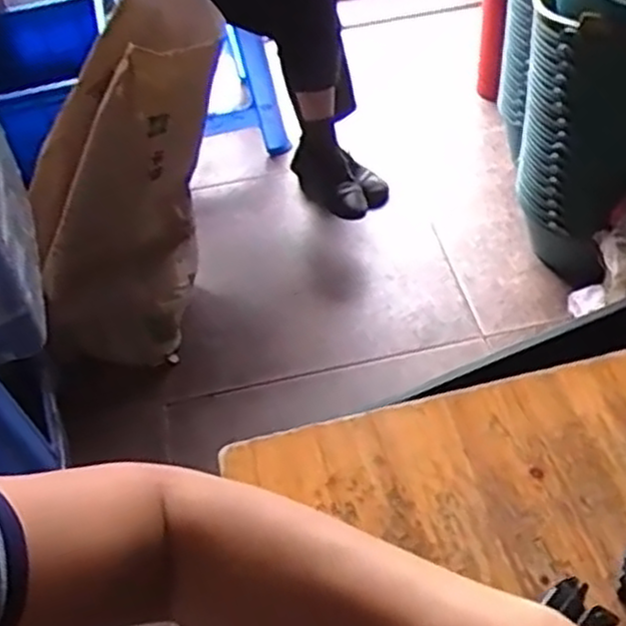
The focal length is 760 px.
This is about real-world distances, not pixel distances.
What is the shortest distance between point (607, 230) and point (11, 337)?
0.978 m

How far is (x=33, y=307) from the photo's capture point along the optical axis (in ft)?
2.752

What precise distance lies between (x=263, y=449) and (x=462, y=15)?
198.0 cm

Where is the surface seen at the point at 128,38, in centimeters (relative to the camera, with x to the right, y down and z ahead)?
(-25.7, -38.3, 107.1)

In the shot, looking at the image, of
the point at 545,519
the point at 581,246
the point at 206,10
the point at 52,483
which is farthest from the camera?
the point at 581,246

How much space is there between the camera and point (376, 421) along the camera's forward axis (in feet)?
1.480

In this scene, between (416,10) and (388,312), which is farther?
(416,10)

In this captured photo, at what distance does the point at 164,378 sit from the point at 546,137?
79.8cm

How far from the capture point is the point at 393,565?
326 millimetres

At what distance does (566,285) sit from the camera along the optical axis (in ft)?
4.714

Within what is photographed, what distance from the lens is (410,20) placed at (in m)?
2.128

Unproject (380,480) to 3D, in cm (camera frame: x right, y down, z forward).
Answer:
(3.8, 9.5, 42.7)

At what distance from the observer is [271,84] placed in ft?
5.349

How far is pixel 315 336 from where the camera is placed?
4.829 ft

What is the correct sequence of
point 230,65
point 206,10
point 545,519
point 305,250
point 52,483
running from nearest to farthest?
point 52,483, point 545,519, point 206,10, point 305,250, point 230,65

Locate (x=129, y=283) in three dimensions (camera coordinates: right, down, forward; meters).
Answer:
(-0.322, -0.052, 1.342)

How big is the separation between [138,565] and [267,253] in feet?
4.155

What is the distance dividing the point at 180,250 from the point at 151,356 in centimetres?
20.1

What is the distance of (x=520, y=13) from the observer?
4.786ft

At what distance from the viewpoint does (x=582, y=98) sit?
48.25 inches

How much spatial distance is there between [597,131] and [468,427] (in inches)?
38.18

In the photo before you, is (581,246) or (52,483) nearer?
(52,483)
